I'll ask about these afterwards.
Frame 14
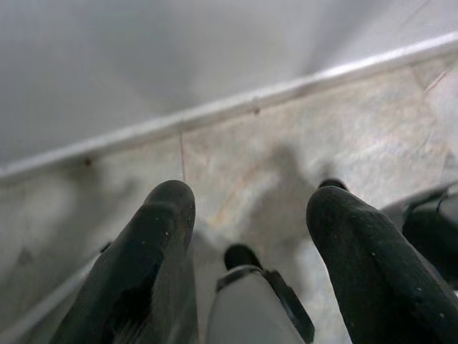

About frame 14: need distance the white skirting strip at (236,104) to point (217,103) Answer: 0.036 m
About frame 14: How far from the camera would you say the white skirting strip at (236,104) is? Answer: 0.584 m
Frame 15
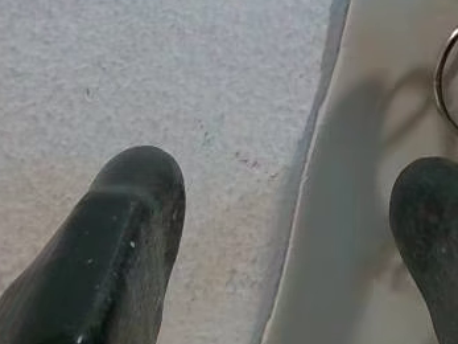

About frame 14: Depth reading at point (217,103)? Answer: 0.579 m
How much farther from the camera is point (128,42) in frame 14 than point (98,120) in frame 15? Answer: 0.147 m
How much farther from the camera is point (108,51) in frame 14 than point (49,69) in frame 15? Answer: 0.160 m
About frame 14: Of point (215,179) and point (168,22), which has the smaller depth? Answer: point (168,22)
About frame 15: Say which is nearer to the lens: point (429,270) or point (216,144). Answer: point (429,270)
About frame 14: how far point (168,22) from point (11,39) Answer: 0.136 m
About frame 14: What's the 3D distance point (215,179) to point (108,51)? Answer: 0.396 m
